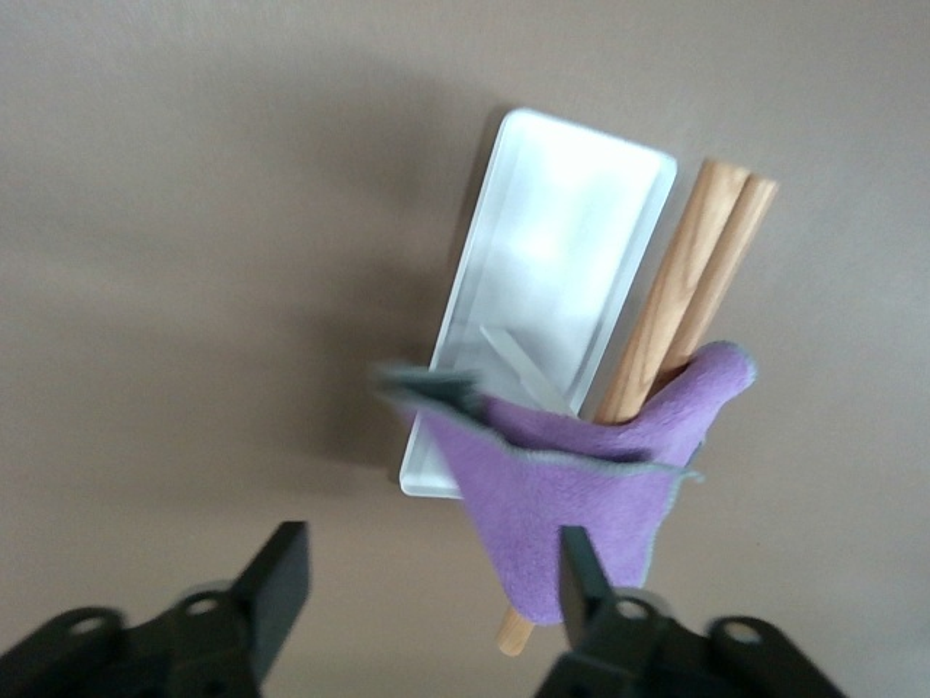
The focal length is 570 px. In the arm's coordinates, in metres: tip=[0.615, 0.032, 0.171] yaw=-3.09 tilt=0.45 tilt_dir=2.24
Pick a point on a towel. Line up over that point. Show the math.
Towel: pixel (534, 471)
Where the gripper would land: (364, 333)
Offset right in the picture ≈ 0.050 m
Offset up in the picture ≈ -0.013 m
Picture right, in the arm's axes = (cos(yaw), sin(yaw)) = (cos(-3.09), sin(-3.09)) = (-0.999, -0.052)
Picture up, in the arm's axes = (-sin(yaw), cos(yaw)) = (0.052, -0.999)
Move = offset right * picture right + offset up * picture up = 0.050 * (-0.999, -0.052) + (-0.013) * (0.052, -0.999) = (-0.051, 0.010) m
Target = tip + move = (0.615, 0.032) + (-0.051, 0.010) = (0.564, 0.042) m
Length of the move = sqrt((-0.051)^2 + 0.010^2) = 0.052 m
Lined up before the move (within 0.02 m)? 0.052 >= 0.02, so no
